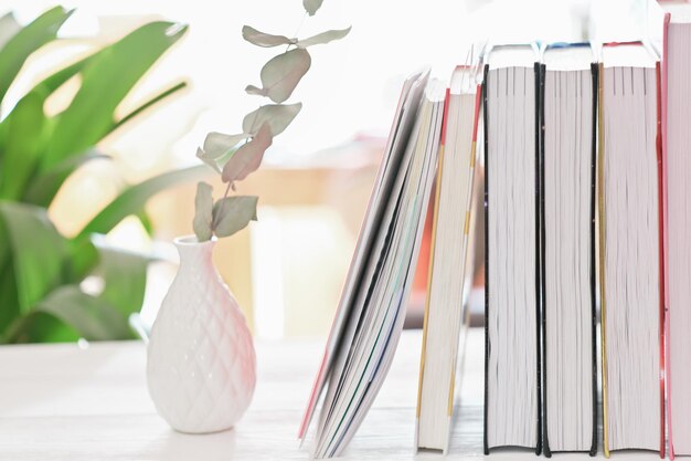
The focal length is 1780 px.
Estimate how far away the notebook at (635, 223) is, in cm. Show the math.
Opposite edges: (627, 43), (632, 449)
Real span ≈ 22.8 cm
Span in the image = √((632 - 627)² + (449 - 43)²) = 406 px
Distance = focal length · real span / span in the image = 1780 · 22.8 / 406 = 100.0 cm
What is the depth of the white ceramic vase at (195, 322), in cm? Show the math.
Opposite edges: (192, 235), (192, 434)
Real span ≈ 11.9 cm
Span in the image = 434 - 235 = 199 px
Distance = focal length · real span / span in the image = 1780 · 11.9 / 199 = 106.4 cm
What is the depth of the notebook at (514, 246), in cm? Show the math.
Opposite edges: (512, 45), (509, 447)
Real span ≈ 22.8 cm
Span in the image = √((512 - 509)² + (447 - 45)²) = 402 px
Distance = focal length · real span / span in the image = 1780 · 22.8 / 402 = 101.0 cm
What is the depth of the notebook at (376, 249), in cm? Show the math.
Opposite edges: (441, 79), (328, 457)
Real span ≈ 22.8 cm
Span in the image = √((441 - 328)² + (457 - 79)²) = 395 px
Distance = focal length · real span / span in the image = 1780 · 22.8 / 395 = 102.7 cm
